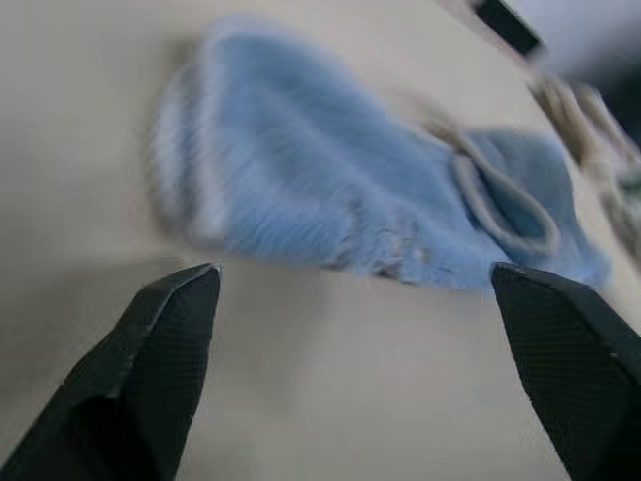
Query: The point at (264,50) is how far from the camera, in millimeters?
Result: The point at (264,50) sits about 151 mm away.
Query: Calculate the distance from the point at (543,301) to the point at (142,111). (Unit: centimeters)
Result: About 12.2 cm, straight-line.
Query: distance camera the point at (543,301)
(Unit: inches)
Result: Looks like 3.1 in.
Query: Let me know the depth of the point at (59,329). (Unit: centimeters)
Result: Estimated at 8.7 cm.
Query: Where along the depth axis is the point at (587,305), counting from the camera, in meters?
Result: 0.069 m, roughly.
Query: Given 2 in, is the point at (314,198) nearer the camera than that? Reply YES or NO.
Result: NO
